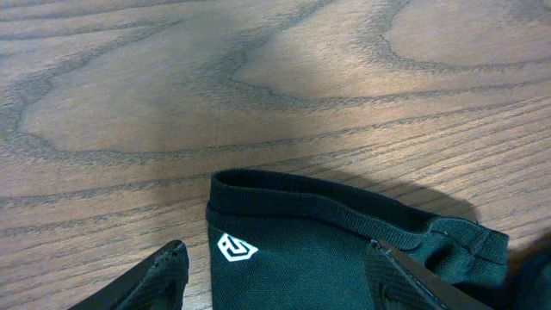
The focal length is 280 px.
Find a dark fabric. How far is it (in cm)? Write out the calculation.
Position in the image: (311, 220)
Opposite edges: (209, 239), (507, 239)
Span in the image = 507 - 209 = 298 px
Physical span ≈ 15.2 cm
Distance from the camera = focal length · physical span / span in the image = 280 · 15.2 / 298 = 14.3 cm
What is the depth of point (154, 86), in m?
0.149
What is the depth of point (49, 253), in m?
0.135
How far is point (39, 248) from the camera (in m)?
0.135
